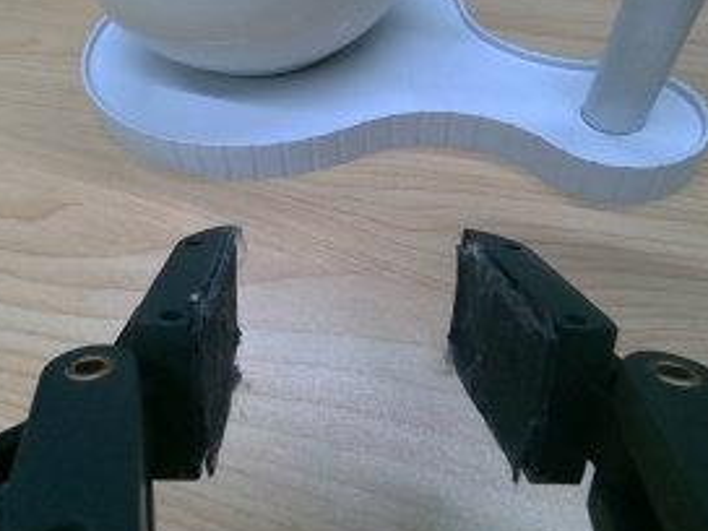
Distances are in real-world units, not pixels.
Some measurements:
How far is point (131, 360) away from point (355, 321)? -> 10.2 cm
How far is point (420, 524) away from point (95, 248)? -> 13.4 cm
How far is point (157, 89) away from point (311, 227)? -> 9.4 cm
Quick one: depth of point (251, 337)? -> 16.4 cm
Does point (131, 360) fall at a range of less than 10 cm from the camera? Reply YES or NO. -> YES
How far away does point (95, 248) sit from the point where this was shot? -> 18.6 cm
